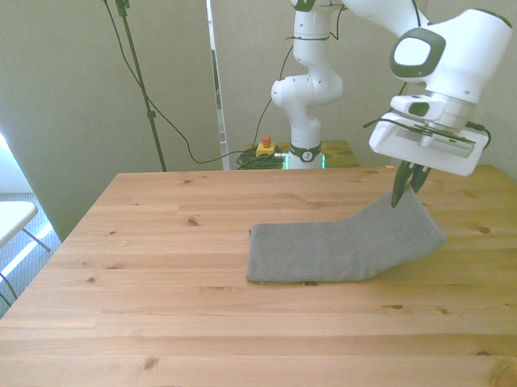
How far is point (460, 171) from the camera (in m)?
0.580
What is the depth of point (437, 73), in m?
0.524
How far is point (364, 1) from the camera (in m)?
0.659
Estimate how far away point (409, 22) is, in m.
0.670
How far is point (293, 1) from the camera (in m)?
0.807
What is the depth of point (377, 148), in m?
0.570
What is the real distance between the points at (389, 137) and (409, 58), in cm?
14.0
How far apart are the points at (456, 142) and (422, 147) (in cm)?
5.9
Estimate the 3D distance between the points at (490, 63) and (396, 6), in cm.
27.5
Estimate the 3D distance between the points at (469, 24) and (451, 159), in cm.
21.9
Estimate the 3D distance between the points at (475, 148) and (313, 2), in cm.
53.3
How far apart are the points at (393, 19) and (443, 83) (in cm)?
25.9
